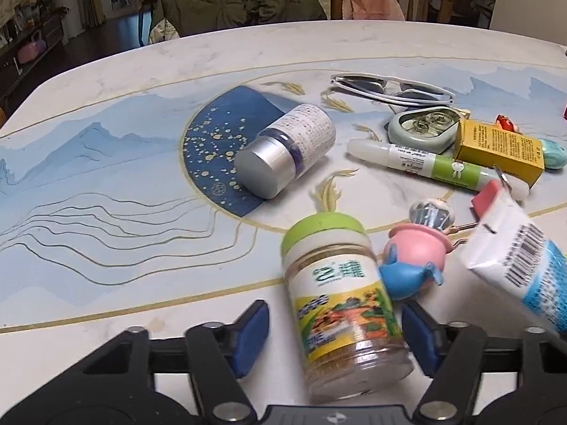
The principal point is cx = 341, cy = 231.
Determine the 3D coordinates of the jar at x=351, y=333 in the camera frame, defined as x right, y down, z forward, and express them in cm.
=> (0.6, 4.1, 12.8)
